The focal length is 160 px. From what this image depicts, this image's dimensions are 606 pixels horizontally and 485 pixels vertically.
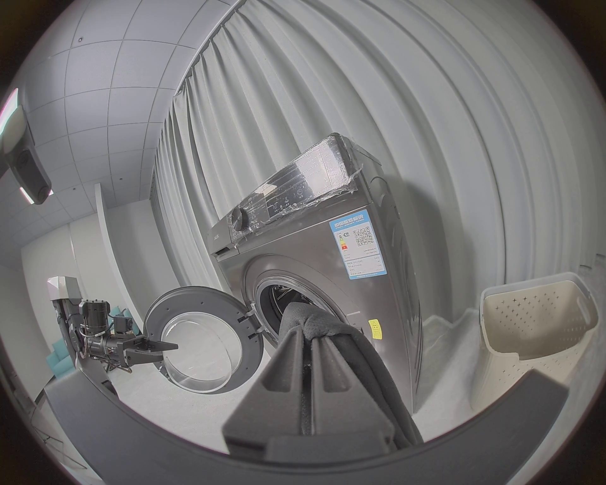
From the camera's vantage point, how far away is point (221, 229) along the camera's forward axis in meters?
0.491

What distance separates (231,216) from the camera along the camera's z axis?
0.442 metres

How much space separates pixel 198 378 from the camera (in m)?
0.451

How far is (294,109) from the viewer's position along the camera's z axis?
70.0cm

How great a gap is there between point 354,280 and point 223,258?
462 mm

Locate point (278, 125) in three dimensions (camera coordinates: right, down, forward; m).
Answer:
(-0.146, -0.682, 0.831)

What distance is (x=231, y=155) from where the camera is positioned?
104.2 centimetres

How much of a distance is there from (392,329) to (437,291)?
0.621 m

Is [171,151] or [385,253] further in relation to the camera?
[171,151]

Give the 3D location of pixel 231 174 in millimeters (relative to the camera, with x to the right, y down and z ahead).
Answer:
(-532, -510, 1114)

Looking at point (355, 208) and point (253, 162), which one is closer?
point (355, 208)

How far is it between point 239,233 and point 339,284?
0.289m

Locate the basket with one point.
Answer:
(536, 328)

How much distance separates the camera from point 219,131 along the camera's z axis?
3.371ft

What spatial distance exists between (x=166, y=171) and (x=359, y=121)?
2.169 meters

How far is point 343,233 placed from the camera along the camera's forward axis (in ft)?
0.873

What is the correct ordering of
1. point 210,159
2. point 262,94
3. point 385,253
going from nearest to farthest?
point 385,253
point 262,94
point 210,159

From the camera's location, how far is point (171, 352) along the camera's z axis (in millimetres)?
421
